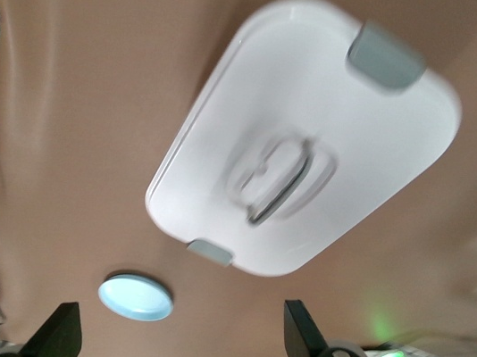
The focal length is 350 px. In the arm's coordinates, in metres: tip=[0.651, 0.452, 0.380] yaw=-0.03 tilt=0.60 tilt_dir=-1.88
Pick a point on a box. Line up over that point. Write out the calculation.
Box: pixel (347, 73)
Going straight down, the gripper lands at: (234, 98)
Error right in the picture ≈ 0.098 m
Error up in the picture ≈ 0.031 m
Picture right, in the arm's axes = (cos(yaw), sin(yaw)) = (cos(-0.03), sin(-0.03)) = (1.000, -0.030)
Picture up, in the arm's axes = (-sin(yaw), cos(yaw)) = (0.030, 1.000)
Move = error right × picture right + error up × picture up = 0.098 × (1.000, -0.030) + 0.031 × (0.030, 1.000) = (0.099, 0.028) m
Target = tip + move = (0.651, 0.452) + (0.099, 0.028) = (0.750, 0.480) m
Length of the move = √(0.099² + 0.028²) = 0.103 m
Lined up before moving (within 0.02 m)? 0.103 ≥ 0.02, so no
